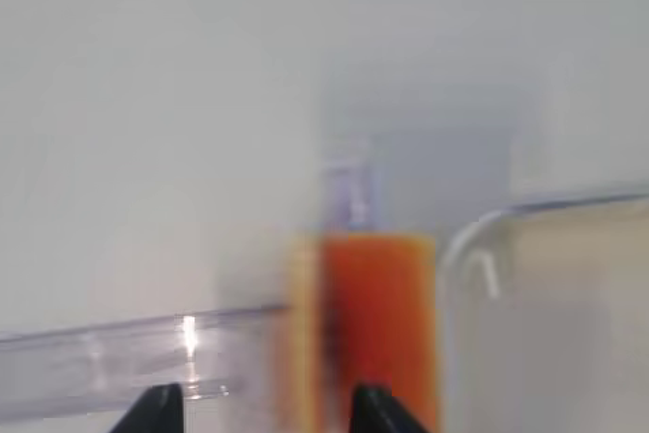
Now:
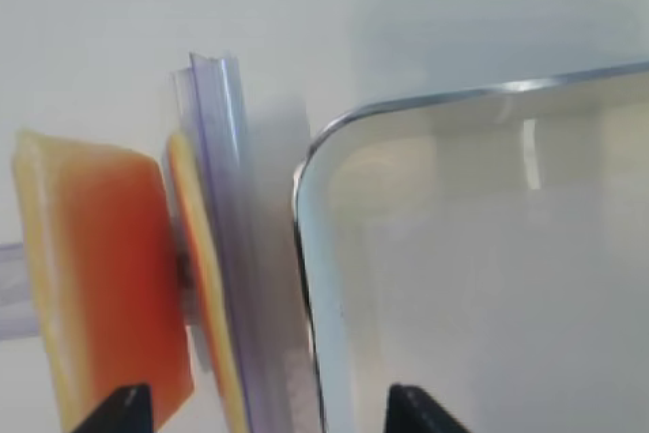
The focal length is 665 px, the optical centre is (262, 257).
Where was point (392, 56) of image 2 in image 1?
[529, 163]
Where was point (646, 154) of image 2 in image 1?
out of view
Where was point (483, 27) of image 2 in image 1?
[605, 143]
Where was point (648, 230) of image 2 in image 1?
out of view
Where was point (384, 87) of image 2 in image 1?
[521, 188]
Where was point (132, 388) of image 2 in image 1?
on the gripper
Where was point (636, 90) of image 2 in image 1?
out of view
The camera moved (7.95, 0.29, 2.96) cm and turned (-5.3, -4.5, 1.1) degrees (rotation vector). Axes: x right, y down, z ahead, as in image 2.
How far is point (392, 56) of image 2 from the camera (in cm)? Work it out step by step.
In image 1: (529, 163)
Lens distortion: small
Corrected for the turn = (529, 163) rotated by (5.3, 4.5, -1.1) degrees = (595, 89)
Parallax in x = 595 - 392 = 203 px
Pixels from centre = 595 - 262 = 333 px
Depth = (focal length * move right - pixels from centre * move ahead) / parallax = (665 * 7.95 - 333 * 2.96) / 203 = (5286.75 - 985.68) / 203 = 4301.07 / 203 = 21.2 cm
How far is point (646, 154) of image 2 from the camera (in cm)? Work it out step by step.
In image 1: out of view, so can't triangulate
Estimated depth ≈ 21.0 cm
